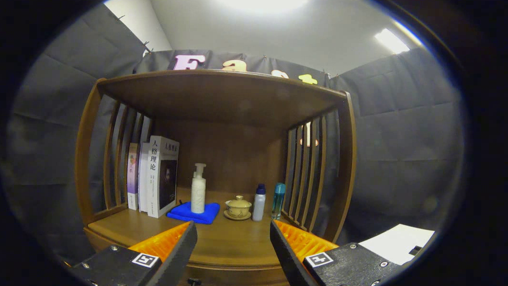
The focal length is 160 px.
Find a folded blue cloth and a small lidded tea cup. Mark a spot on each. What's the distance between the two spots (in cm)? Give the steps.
Folded blue cloth: at (189, 215), depth ≈ 41.1 cm
Small lidded tea cup: at (239, 207), depth ≈ 43.4 cm
Offset in the image plane ≈ 14.6 cm
Depth offset = 43.4 − 41.1 = 2.3 cm
Straight-line distance = √(offset in the image plane² + depth offset²) = √(14.6² + 2.3²) = 14.8 cm
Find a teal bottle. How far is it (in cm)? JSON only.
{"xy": [277, 199], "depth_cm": 47.6}
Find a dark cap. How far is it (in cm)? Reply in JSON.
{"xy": [261, 188], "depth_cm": 45.7}
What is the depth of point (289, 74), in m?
1.089
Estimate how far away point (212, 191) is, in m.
0.560
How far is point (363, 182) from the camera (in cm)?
78.0
